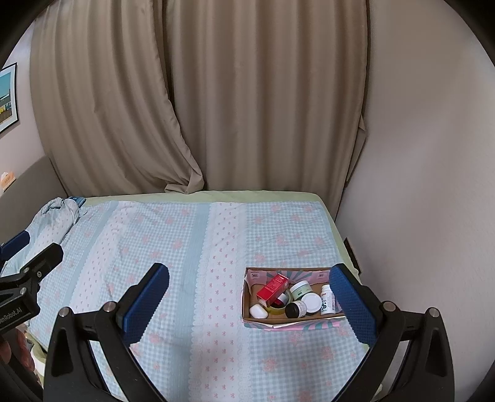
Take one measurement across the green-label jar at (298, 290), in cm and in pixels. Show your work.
True size ≈ 6.6 cm
Opposite edges: (291, 295), (310, 284)
Size in the image = √((310 - 291)² + (295 - 284)²) = 22 px
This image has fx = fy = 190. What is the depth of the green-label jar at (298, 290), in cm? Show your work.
Distance = focal length × true size / size in the image = 190 × 6.6 / 22 = 57.0 cm
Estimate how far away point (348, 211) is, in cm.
94.5
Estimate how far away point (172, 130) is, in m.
0.754
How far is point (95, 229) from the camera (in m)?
0.769
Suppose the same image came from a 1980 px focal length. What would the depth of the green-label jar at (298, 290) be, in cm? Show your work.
Distance = focal length × true size / size in the image = 1980 × 6.6 / 22 = 594.0 cm
